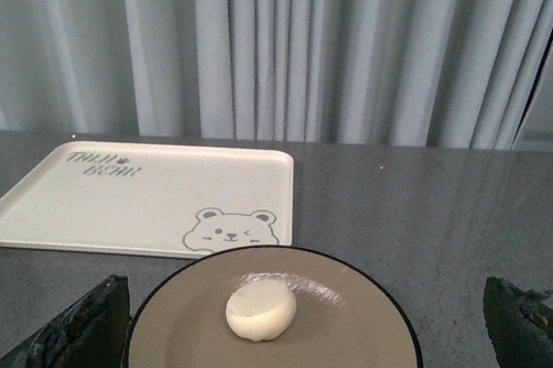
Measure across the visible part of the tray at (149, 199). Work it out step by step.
Physical span ≈ 37.7 cm
Opposite edges: (7, 192), (292, 207)
Span in the image = √((292 - 7)² + (207 - 192)²) = 285 px
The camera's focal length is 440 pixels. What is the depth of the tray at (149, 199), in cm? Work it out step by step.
Depth = focal length × physical span / span in the image = 440 × 37.7 / 285 = 58.2 cm
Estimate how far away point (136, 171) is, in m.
0.656
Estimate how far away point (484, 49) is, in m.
0.652
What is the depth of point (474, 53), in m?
0.664
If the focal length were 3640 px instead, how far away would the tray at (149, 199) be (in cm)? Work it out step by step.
Depth = focal length × physical span / span in the image = 3640 × 37.7 / 285 = 481.5 cm
